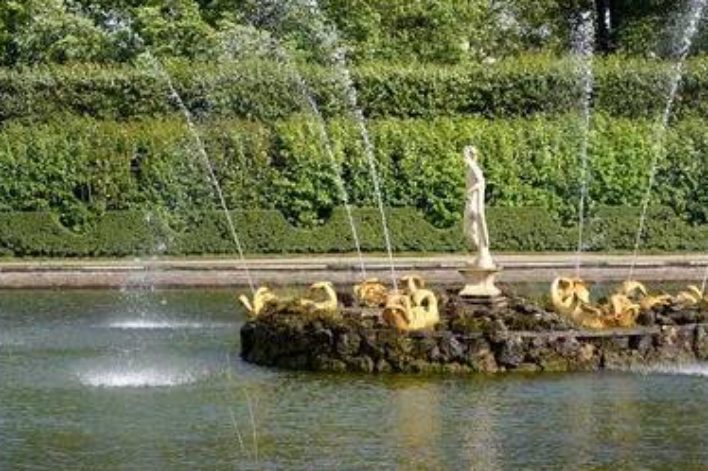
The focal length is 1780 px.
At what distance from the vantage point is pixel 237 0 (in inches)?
2222

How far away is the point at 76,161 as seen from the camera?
4851 cm

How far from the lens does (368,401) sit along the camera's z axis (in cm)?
2310

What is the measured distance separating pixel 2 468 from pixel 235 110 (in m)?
32.6

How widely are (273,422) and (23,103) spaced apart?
3152 cm

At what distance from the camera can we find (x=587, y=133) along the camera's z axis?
164 feet

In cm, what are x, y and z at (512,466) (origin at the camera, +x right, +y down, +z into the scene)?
(166, 243, 1872)

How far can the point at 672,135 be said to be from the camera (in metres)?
50.0

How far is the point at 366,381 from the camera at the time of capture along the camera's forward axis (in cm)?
2507

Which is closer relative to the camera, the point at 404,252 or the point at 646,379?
the point at 646,379

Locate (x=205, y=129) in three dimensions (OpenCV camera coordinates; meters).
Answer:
(-4.13, -2.95, 49.43)

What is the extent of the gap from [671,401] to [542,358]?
128 inches

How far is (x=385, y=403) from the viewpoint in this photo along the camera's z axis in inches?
903

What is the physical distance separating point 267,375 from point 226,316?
8.49 metres

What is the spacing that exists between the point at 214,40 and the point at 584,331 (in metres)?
30.1

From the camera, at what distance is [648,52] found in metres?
67.3

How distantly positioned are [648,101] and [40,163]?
58.1ft

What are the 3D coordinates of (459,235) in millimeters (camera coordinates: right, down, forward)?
(2831, 0, 47834)

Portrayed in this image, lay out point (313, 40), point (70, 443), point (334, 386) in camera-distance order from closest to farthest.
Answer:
point (70, 443)
point (334, 386)
point (313, 40)

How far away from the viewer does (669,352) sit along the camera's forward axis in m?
26.7

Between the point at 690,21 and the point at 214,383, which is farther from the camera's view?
the point at 690,21

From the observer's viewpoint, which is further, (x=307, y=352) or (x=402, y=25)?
(x=402, y=25)

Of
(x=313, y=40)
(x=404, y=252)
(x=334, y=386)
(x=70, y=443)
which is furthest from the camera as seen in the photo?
(x=313, y=40)
